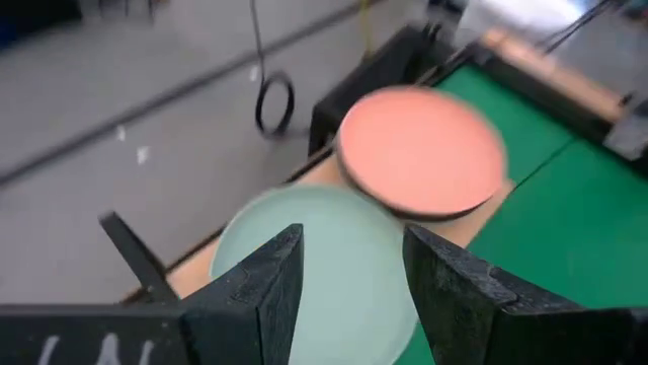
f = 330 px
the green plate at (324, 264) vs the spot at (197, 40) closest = green plate at (324, 264)
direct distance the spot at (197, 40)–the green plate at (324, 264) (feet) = 6
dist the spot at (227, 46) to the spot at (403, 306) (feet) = 6
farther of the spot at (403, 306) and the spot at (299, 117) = spot at (299, 117)
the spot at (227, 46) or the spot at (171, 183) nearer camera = spot at (171, 183)
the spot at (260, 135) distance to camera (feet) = 5
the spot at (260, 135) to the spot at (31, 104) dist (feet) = 4
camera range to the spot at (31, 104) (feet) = 5
